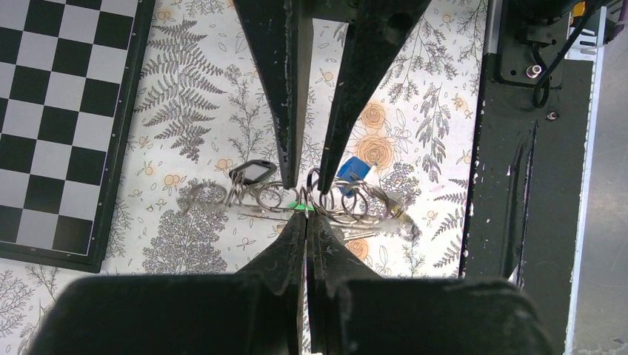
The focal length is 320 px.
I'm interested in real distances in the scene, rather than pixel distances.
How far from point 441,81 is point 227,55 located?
237 millimetres

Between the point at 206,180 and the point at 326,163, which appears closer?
the point at 326,163

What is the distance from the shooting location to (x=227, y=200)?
342mm

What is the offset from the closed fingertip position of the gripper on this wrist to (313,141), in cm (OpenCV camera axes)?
(0.0, -6.1, 19.8)

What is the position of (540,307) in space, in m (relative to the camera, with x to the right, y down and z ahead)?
(0.244, 0.138, 0.342)

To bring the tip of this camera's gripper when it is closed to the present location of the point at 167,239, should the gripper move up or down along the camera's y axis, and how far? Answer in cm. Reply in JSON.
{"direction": "down", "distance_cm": 4.5}

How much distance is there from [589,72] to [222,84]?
1.339ft

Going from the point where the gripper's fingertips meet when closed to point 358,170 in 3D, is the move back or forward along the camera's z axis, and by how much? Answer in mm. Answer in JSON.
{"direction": "forward", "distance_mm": 197}

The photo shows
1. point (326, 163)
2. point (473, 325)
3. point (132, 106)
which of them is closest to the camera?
point (473, 325)

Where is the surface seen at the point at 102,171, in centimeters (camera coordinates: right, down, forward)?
(-21.7, -1.0, 32.1)

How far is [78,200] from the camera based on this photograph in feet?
1.047

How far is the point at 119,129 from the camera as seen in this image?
12.71 inches

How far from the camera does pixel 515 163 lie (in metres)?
0.350

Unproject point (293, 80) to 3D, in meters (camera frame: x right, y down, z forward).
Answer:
(-0.007, -0.033, 0.105)

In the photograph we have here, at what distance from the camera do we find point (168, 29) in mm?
347

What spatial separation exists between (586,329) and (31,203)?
59.9 centimetres

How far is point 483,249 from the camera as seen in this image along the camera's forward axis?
34.6 centimetres

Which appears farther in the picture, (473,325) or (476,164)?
(476,164)

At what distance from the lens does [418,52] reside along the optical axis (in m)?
0.352

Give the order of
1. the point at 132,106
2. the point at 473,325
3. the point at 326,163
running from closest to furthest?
the point at 473,325 → the point at 326,163 → the point at 132,106

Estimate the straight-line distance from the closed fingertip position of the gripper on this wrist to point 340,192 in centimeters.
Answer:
19.8

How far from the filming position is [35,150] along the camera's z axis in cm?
31.9

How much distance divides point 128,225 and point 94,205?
3.8cm

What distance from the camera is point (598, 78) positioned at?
1.158 feet

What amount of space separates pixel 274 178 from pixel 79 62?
23.2cm

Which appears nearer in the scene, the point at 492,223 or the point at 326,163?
the point at 326,163

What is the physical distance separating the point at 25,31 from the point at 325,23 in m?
0.309
